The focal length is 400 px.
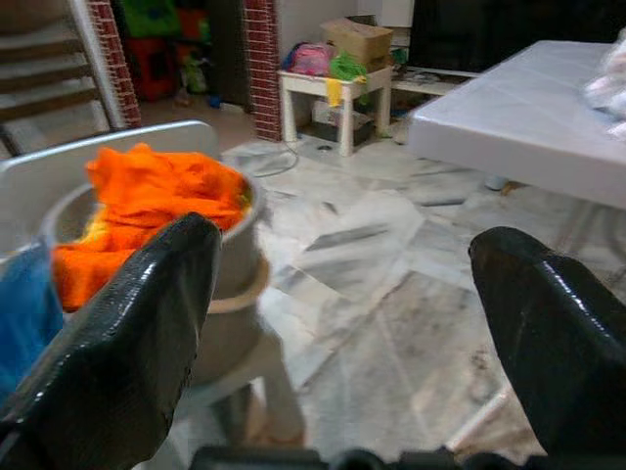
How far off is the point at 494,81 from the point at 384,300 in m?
0.783

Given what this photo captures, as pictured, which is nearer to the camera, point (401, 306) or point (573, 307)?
point (573, 307)

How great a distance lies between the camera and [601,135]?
1.200 ft

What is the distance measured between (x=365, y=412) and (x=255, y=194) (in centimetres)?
59.9

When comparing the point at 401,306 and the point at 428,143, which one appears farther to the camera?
the point at 401,306

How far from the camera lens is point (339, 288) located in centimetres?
126.1

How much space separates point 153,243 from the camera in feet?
0.259

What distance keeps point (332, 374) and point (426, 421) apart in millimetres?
242

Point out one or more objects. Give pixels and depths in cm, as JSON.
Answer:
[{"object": "marble floor", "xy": [391, 295], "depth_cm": 122.0}]

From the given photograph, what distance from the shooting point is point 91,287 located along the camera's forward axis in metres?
0.458

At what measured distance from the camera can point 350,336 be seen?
1.095m

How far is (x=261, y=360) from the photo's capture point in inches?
27.90

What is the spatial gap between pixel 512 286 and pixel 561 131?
36.3 centimetres

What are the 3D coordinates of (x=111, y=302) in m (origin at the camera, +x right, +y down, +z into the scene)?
(-0.032, 0.011, 0.063)

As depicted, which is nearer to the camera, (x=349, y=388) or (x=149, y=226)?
(x=149, y=226)

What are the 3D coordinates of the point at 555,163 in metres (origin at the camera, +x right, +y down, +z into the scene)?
(0.221, -0.063, 0.361)

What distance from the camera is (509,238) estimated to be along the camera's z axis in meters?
0.090

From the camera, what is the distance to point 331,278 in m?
1.300
